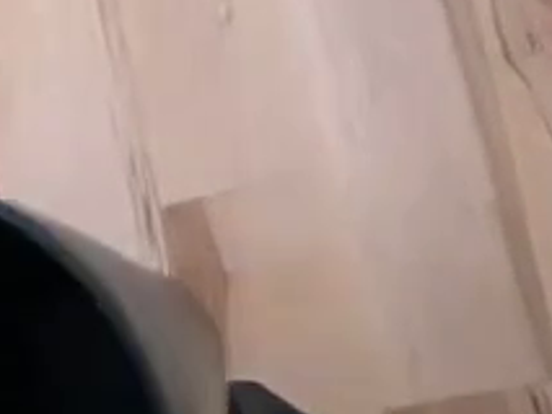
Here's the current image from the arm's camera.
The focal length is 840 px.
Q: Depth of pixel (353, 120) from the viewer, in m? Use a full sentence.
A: From the lens, pixel (353, 120) is about 0.21 m away.
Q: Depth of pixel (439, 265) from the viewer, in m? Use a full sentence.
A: From the lens, pixel (439, 265) is about 0.21 m away.
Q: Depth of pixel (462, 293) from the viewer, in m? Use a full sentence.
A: From the lens, pixel (462, 293) is about 0.21 m away.
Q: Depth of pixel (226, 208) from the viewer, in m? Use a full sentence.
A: From the lens, pixel (226, 208) is about 0.21 m away.
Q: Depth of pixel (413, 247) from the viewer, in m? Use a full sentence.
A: From the lens, pixel (413, 247) is about 0.21 m away.
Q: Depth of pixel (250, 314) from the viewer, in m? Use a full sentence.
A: From the lens, pixel (250, 314) is about 0.21 m away.
